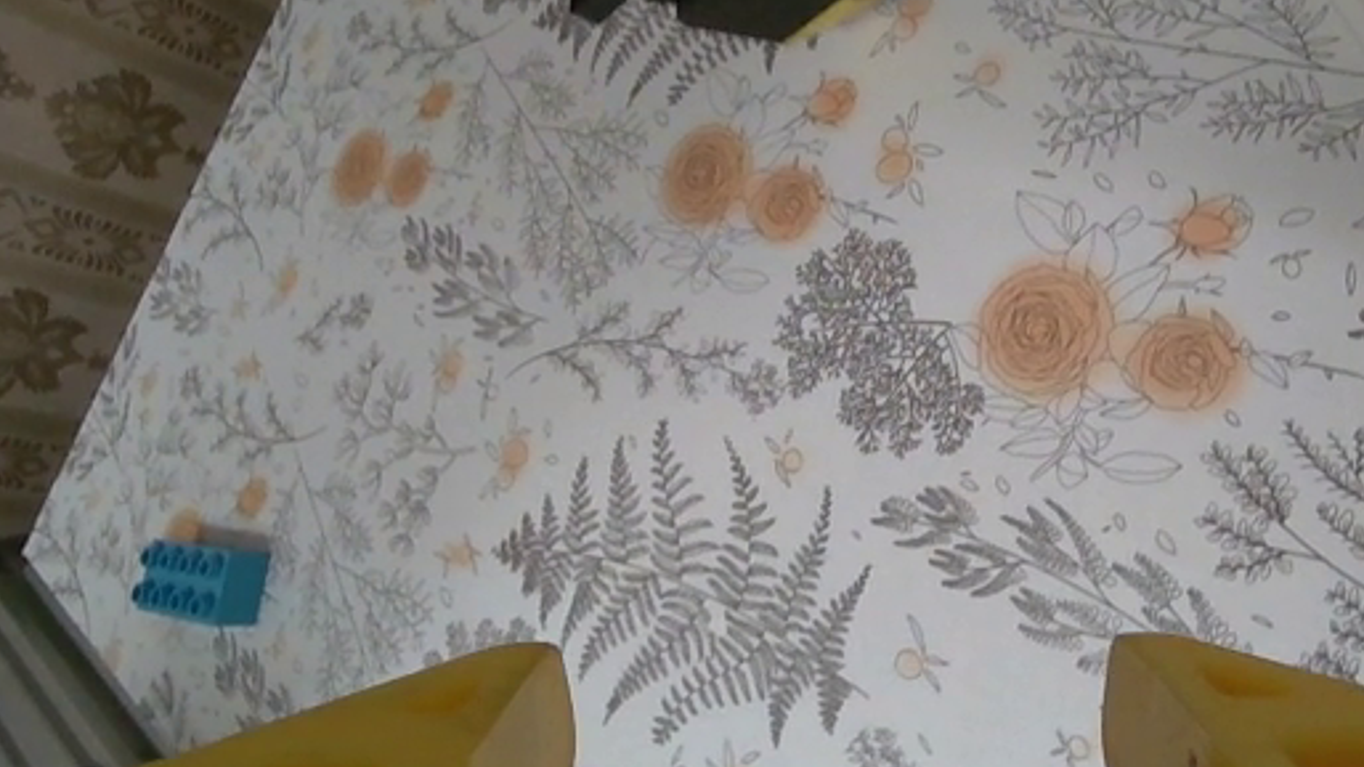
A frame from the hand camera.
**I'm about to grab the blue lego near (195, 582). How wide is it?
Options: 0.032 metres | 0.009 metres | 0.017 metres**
0.032 metres

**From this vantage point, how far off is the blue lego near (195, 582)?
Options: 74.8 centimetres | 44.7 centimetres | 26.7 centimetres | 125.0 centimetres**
44.7 centimetres

